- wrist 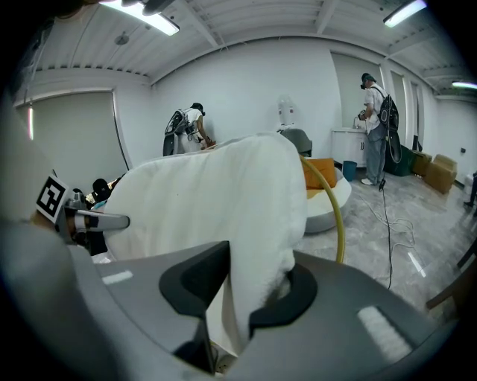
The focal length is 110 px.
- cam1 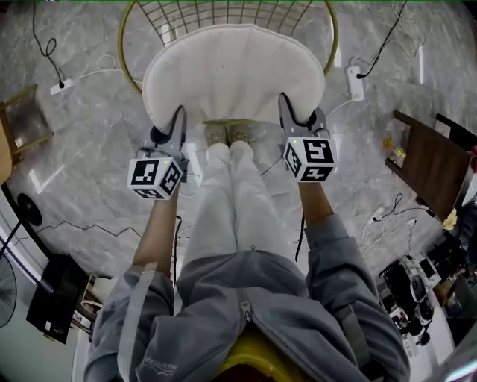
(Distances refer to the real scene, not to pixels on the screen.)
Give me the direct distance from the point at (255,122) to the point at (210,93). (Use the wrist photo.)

1.12 m

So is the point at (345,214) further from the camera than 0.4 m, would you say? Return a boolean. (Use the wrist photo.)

True

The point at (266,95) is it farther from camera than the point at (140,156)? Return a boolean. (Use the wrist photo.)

False

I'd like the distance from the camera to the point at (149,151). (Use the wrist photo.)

2.20 m

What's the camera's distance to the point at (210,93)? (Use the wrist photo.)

1.86 m

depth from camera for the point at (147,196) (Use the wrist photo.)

0.17 m

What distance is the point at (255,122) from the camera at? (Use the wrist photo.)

1.96 m

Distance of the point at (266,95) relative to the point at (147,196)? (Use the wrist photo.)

2.36 m

